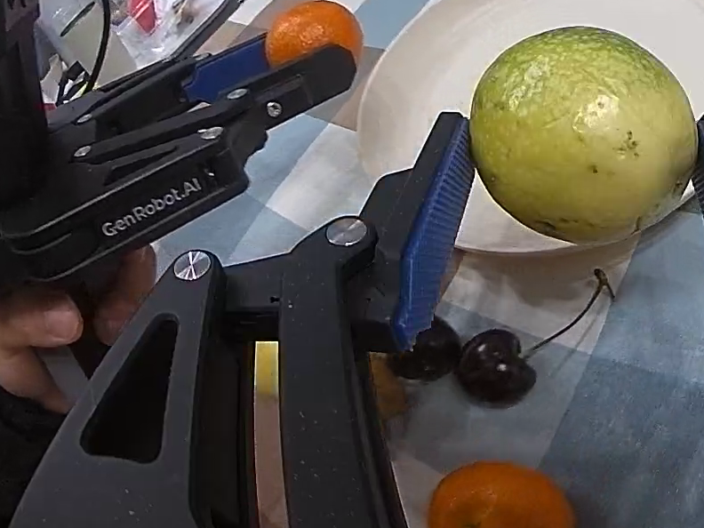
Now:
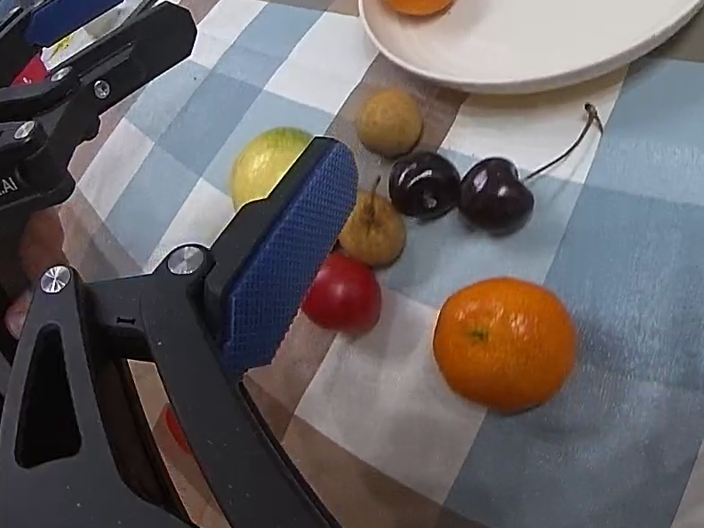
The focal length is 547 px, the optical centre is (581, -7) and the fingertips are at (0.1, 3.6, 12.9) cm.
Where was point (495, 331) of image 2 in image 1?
[488, 524]
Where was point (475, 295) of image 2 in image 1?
[469, 481]
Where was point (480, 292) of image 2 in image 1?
[474, 478]
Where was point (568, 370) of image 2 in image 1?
out of view
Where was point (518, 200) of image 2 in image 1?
[519, 376]
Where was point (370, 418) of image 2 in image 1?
out of view
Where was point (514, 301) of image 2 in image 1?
[508, 491]
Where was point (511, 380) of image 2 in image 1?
out of view
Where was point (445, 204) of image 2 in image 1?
[444, 372]
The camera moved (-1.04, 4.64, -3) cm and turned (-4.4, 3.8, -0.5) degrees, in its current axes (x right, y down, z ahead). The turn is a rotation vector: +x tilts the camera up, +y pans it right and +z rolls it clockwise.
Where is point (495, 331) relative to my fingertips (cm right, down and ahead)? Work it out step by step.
Same point in image 1: (488, 524)
Lens distortion: too large to triangulate
Depth by eye: about 14.1 cm
Right of the camera: about -2.6 cm
Down from the camera: about 10.2 cm
From the fingertips = (right, down, depth) - fingertips = (-2.6, 10.2, 14.1) - (0.1, 3.6, 12.9) = (-2.7, 6.6, 1.2) cm
Between the fingers? no
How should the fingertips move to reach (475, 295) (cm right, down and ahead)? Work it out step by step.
Same point in image 1: (469, 481)
Lens distortion: too large to triangulate
Depth by eye: about 15.3 cm
Right of the camera: about -3.4 cm
Down from the camera: about 9.6 cm
From the fingertips = (right, down, depth) - fingertips = (-3.4, 9.6, 15.3) - (0.1, 3.6, 12.9) = (-3.5, 6.0, 2.4) cm
Between the fingers? no
